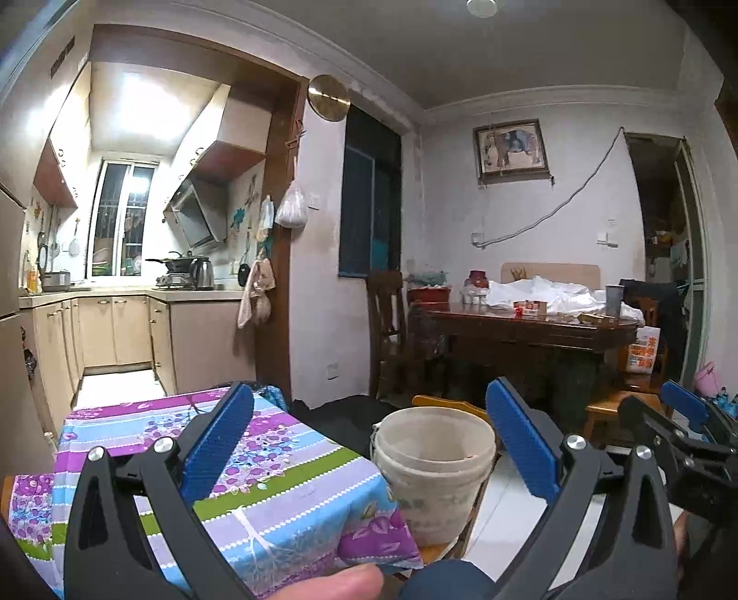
- How far does the dirty white plastic bucket at (434, 471) lie from the point of view of this shot in cm?
- 40.7 cm, roughly.
- Where along the depth axis is pixel (580, 465), counting from the camera in cm?
- It's roughly 5.3 cm from the lens.
- If you stretched a string from pixel (580, 465) straight to the dirty white plastic bucket at (434, 471), how long would it be in cm?
- The distance is about 42.7 cm.
- what is distance of pixel (158, 477) to the camera
Answer in cm.
- Depth: 4.8 cm.
- Report the depth value at pixel (430, 139). Answer in cm.
- I'd say 231.8 cm.
- How far is it from pixel (430, 139) over to pixel (415, 177) in cm?
- Looks like 44.1 cm.
